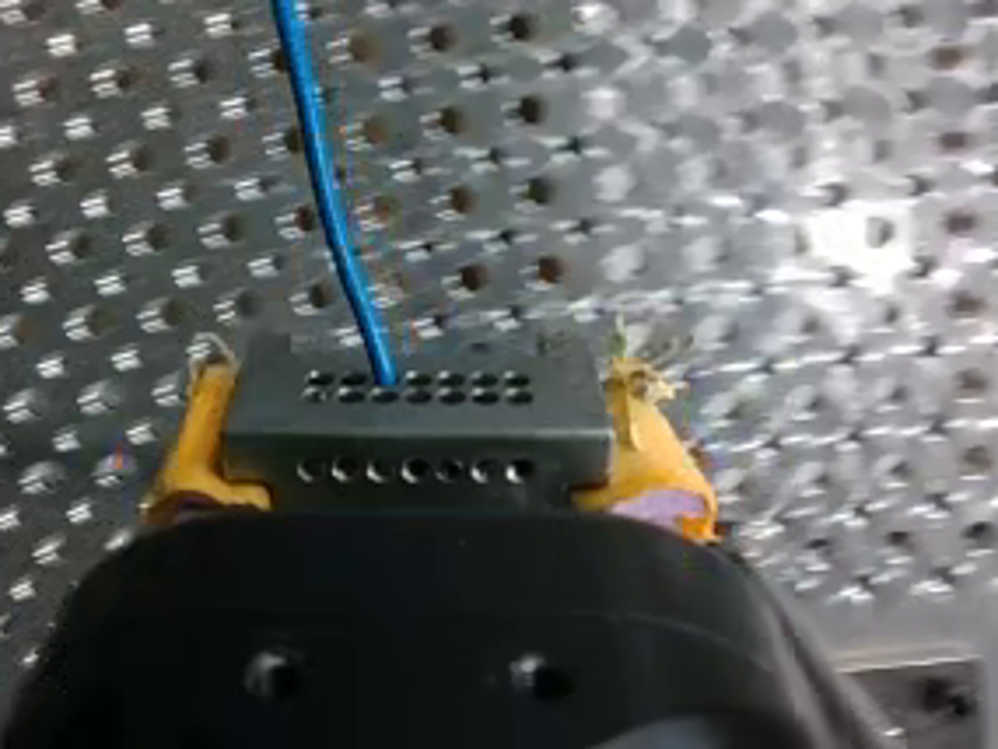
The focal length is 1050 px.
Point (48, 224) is 0 mm above the table.
